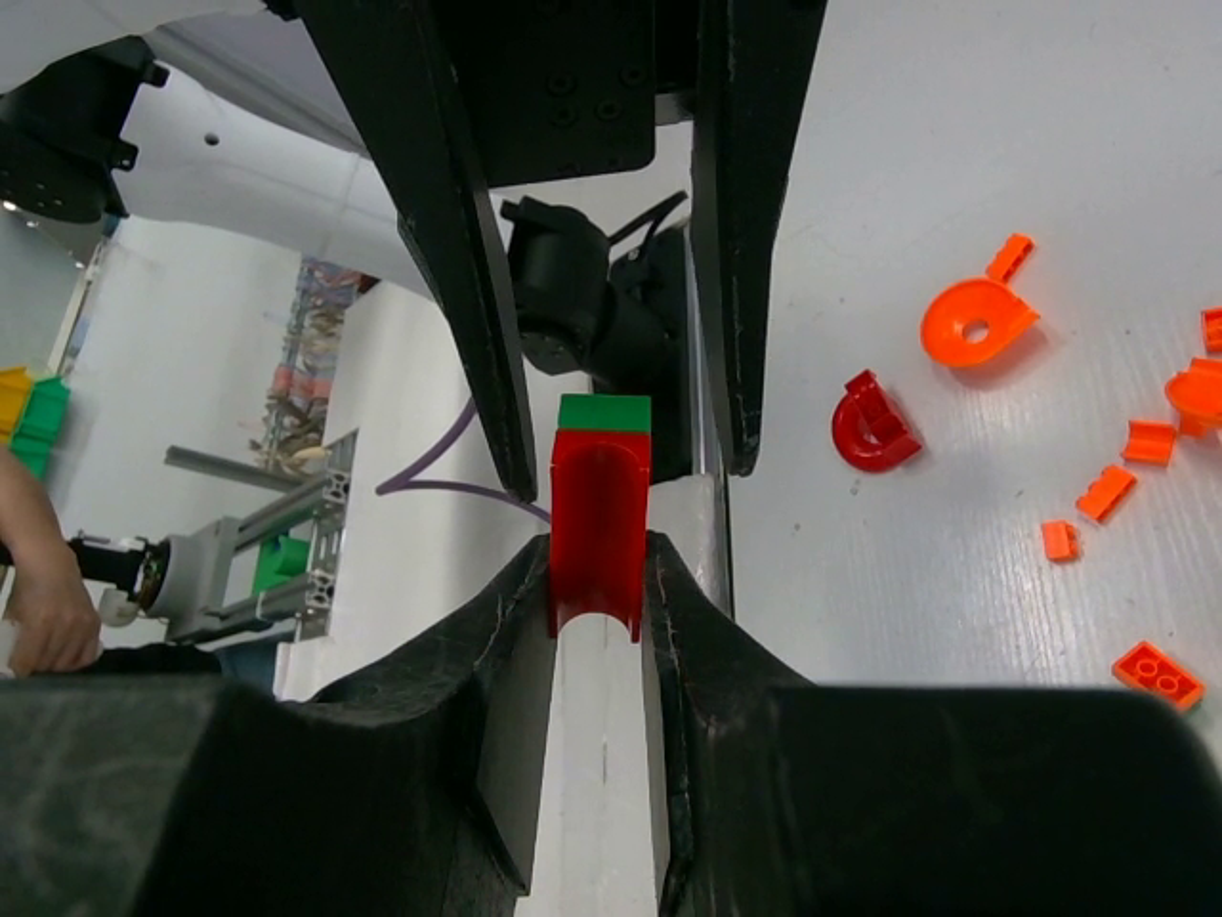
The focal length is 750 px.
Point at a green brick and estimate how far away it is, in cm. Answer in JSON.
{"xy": [583, 411], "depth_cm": 13.1}
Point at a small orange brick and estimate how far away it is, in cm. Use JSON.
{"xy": [1062, 545], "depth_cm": 32.0}
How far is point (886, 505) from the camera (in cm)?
39.0
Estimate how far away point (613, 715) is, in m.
0.033
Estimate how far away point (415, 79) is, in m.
0.112
